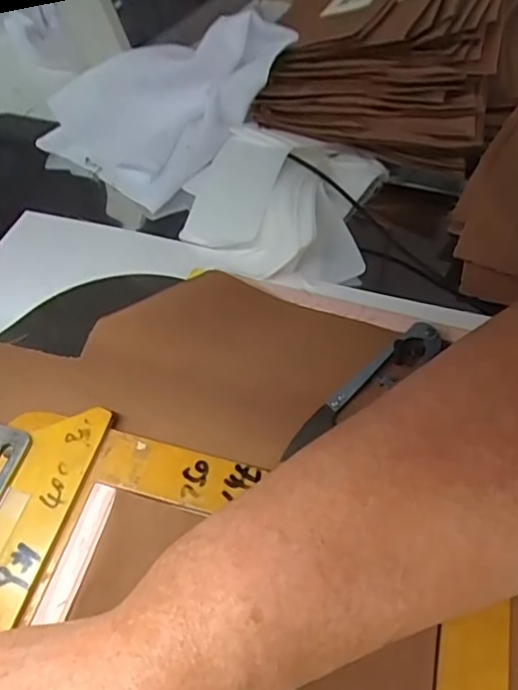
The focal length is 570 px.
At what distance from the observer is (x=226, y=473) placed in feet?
0.826

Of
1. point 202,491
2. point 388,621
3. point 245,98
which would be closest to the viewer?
point 388,621

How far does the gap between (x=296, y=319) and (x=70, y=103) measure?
0.207 meters

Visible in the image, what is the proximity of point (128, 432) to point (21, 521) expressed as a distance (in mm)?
58

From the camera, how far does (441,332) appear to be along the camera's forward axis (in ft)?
0.991

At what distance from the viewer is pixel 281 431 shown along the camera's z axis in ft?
0.885

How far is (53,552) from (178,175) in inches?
9.01

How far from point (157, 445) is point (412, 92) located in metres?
0.258

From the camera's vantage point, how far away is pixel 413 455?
0.196m

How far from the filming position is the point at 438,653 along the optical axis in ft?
0.701

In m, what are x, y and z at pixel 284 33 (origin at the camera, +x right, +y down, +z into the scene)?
(0.017, -0.207, 0.378)

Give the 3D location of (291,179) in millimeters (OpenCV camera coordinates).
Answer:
(19, -97, 336)

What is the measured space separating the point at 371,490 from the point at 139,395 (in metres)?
0.131

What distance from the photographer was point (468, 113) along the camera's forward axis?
0.346m

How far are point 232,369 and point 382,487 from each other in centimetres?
11.7

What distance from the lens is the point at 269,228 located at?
31.8 cm

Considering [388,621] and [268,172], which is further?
[268,172]

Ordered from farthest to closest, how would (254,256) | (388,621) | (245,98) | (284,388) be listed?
(245,98) > (254,256) > (284,388) > (388,621)

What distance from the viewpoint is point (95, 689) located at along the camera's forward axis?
0.160 metres

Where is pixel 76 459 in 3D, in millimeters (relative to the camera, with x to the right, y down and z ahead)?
(-79, 50, 248)

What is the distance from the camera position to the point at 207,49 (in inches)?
14.37

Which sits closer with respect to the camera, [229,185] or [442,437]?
[442,437]

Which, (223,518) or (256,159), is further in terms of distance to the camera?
(256,159)
